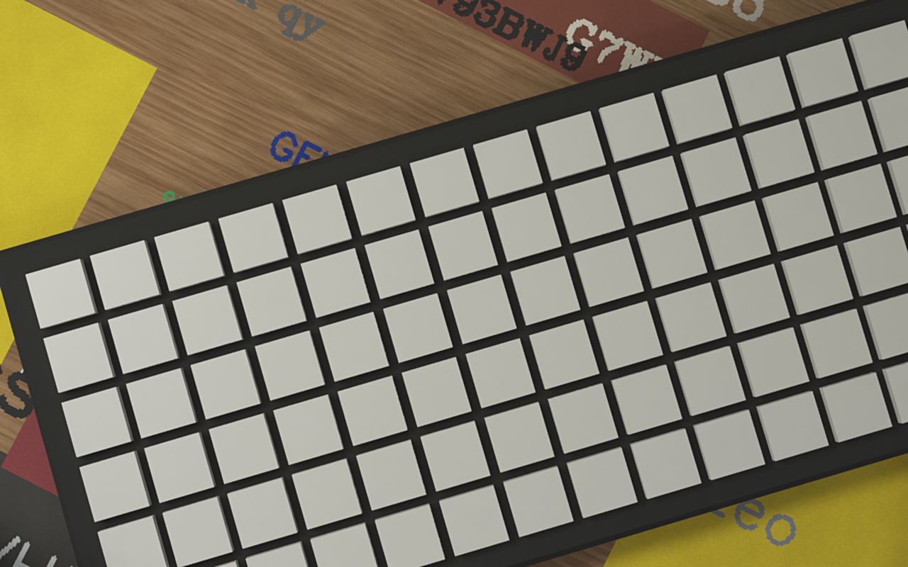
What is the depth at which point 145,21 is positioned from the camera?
0.378m

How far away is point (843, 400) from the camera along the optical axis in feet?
1.177

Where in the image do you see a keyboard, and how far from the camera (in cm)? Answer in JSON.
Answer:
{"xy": [495, 321], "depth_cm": 35.9}

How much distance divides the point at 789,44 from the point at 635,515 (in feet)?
0.472

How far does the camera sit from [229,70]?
0.378m

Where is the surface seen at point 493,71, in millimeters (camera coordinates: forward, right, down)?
(379, 12, -64)

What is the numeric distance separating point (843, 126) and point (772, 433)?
0.091 meters

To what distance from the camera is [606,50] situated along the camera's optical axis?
37.9cm

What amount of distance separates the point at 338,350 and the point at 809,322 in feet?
0.443

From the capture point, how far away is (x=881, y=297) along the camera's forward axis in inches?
14.29

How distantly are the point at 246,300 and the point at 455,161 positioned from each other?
2.82 inches

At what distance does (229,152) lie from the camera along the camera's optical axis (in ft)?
1.237

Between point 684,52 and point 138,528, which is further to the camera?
point 684,52

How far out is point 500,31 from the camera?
1.244 ft

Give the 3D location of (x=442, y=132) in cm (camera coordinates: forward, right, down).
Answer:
(36.4, -0.3, -4.4)

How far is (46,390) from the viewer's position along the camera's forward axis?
0.359m
